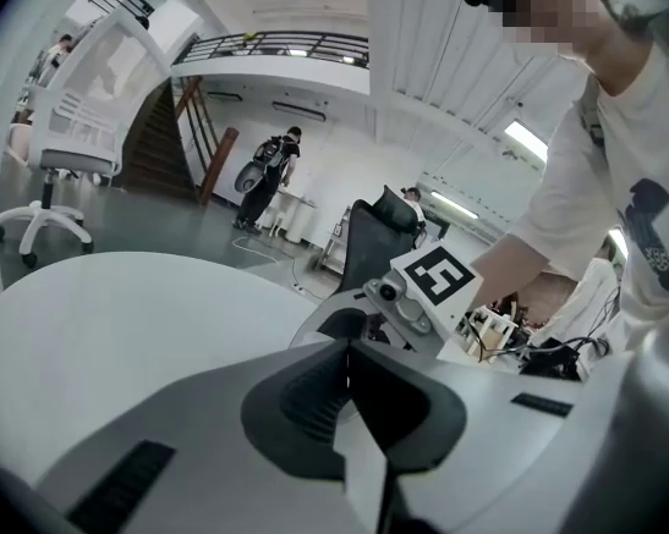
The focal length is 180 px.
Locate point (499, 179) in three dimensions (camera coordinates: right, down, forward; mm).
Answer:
(2920, -1520, 2339)

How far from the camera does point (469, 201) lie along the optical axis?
3.61 metres

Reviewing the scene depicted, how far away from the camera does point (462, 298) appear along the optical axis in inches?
5.56

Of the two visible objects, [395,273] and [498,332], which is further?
[498,332]

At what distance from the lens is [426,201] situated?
4.37 m

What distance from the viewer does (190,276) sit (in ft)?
0.94

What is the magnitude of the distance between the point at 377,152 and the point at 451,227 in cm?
305.8

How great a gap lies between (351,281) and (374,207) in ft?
1.28

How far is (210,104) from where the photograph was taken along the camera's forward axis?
306.6cm

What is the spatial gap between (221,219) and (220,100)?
353.4 cm

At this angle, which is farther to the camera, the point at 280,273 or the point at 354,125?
the point at 354,125

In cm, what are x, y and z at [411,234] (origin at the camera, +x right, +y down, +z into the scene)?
(46.6, -19.7, 104.7)

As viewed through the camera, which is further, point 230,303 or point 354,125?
point 354,125

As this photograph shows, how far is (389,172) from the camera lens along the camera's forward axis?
10.391 ft

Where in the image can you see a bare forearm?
(526, 251)

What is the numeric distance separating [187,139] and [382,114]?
4.08m

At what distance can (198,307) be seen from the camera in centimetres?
24.9

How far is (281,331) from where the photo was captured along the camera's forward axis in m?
0.31
